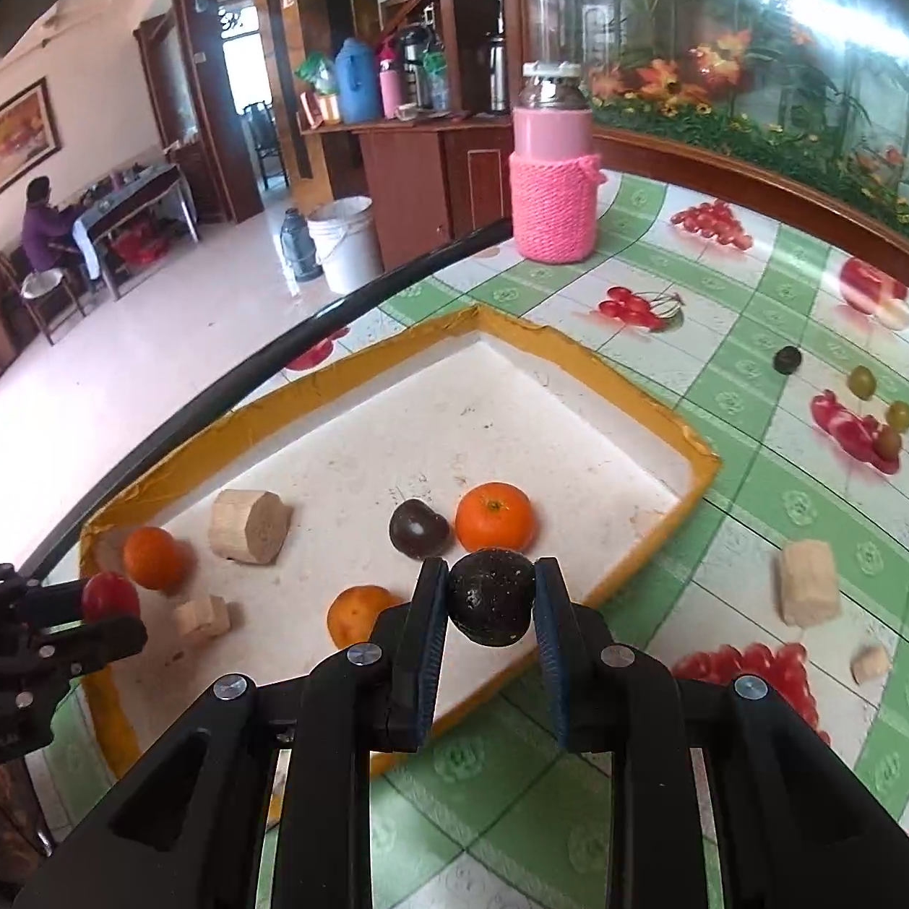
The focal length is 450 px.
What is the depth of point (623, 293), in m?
0.341
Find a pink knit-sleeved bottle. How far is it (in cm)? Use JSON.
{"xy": [554, 167], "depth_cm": 29.8}
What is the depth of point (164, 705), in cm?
15.0
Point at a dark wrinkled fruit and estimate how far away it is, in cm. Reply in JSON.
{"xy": [490, 591], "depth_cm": 11.1}
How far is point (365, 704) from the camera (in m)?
0.069
